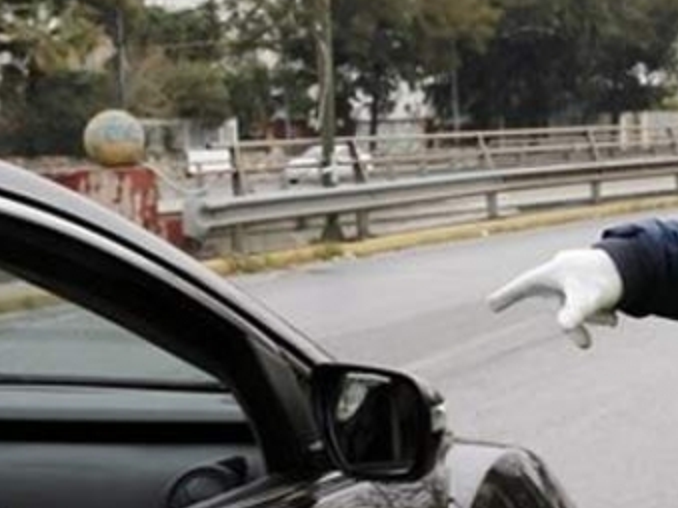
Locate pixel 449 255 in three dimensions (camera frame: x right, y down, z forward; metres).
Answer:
(1.22, 0.01, 20.46)

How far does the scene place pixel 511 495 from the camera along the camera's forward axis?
3273 millimetres

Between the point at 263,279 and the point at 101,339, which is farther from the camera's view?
the point at 263,279

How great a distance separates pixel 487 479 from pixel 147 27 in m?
63.2

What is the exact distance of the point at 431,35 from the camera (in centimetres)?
6441

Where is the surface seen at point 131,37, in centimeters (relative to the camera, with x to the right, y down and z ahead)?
(-673, -707, 6171)

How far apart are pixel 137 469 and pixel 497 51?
68734 millimetres

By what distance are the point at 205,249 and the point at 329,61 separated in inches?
258

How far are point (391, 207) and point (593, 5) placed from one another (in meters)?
49.2

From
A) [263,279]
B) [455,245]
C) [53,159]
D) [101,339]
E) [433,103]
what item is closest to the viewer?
[101,339]

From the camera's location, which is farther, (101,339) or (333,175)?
(333,175)

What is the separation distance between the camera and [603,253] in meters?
3.08

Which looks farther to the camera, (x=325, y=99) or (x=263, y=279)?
(x=325, y=99)

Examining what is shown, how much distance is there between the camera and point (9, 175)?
7.76ft

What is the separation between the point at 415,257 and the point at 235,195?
4.37 metres

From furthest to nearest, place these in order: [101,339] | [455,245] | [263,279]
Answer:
[455,245] → [263,279] → [101,339]

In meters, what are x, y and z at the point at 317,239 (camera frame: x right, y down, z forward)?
(-0.25, -0.18, 22.01)

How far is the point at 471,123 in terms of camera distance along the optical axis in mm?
71707

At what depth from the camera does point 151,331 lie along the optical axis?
2642mm

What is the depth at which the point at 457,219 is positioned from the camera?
26.1m

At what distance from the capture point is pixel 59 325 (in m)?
2.94

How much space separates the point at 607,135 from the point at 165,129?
15.7 m

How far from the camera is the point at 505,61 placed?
2799 inches
